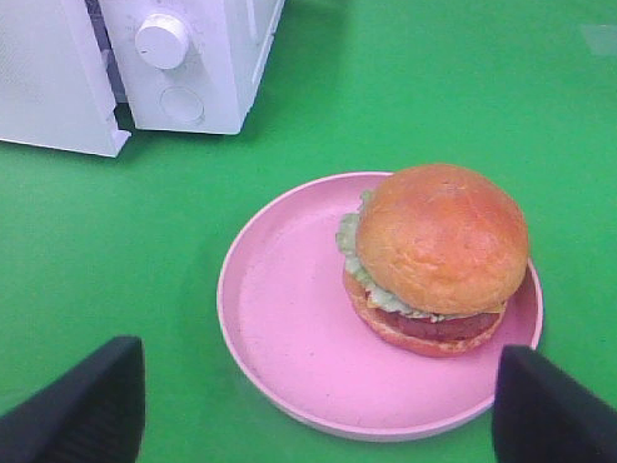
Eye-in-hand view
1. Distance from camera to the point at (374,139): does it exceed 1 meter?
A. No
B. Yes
A.
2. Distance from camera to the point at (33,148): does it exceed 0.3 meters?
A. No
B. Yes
B.
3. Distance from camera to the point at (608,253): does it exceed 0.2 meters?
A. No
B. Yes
B.
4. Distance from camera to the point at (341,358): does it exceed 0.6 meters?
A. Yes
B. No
B.
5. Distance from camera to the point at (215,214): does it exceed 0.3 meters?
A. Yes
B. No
A.
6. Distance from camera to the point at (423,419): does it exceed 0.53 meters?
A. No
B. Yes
A.
